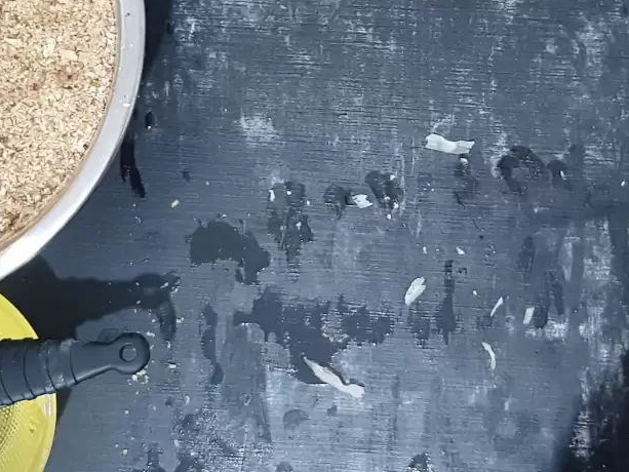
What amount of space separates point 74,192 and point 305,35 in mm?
207

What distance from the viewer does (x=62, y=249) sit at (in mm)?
708

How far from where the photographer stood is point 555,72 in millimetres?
681

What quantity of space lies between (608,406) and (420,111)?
253mm

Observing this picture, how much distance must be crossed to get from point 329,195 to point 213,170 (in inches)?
3.4

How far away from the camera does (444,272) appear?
2.26 ft

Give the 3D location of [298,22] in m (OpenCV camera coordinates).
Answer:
(-0.01, -0.16, 0.69)

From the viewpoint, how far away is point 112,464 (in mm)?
708

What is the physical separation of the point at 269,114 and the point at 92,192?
14 centimetres

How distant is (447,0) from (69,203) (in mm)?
303

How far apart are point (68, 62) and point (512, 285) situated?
0.34 metres

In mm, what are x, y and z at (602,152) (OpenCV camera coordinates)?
(210, -61, 679)

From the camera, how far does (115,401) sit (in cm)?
71

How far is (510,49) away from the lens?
0.68 m

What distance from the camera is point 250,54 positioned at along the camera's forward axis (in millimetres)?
696

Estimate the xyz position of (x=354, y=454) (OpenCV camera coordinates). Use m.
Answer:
(0.03, 0.16, 0.70)

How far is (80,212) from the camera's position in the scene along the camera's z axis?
0.71 meters

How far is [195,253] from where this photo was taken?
0.70m
